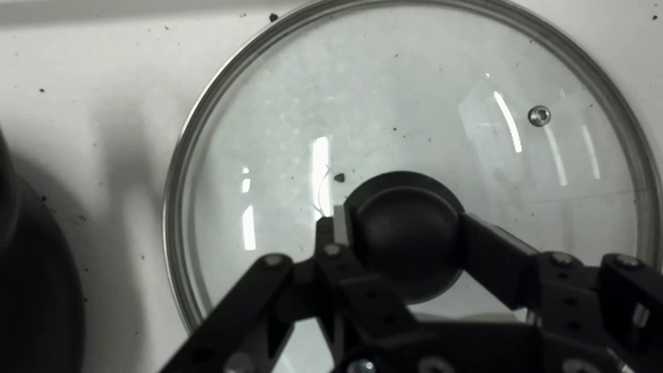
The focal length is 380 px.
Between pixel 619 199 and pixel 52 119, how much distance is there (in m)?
0.319

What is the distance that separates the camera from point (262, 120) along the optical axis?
0.207 meters

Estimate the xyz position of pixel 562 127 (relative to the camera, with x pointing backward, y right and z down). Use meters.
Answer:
(-0.183, 0.111, -0.029)

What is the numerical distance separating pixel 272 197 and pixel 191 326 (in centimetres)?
8.2

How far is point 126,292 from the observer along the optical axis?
0.769ft

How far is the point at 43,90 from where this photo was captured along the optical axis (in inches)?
9.31

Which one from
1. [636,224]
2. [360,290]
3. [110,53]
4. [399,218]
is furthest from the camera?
[110,53]

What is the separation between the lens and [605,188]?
181mm

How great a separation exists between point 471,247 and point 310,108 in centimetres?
10.8

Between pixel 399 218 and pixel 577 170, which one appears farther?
pixel 577 170

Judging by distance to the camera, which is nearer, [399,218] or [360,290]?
[360,290]

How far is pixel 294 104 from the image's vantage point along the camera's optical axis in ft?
0.671

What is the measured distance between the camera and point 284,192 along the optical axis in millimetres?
209

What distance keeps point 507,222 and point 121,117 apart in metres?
0.226

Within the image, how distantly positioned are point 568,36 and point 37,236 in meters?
0.292

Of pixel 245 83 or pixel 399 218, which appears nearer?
pixel 399 218

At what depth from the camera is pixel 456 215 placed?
0.152 meters

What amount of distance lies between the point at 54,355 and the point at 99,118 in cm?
13.4

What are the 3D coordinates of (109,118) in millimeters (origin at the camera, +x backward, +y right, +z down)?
(-231, -135, -41)

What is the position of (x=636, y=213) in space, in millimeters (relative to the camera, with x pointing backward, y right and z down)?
(-180, 144, 12)

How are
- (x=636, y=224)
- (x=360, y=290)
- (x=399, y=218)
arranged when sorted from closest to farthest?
1. (x=360, y=290)
2. (x=399, y=218)
3. (x=636, y=224)

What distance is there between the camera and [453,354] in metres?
0.083

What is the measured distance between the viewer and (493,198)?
0.626 feet
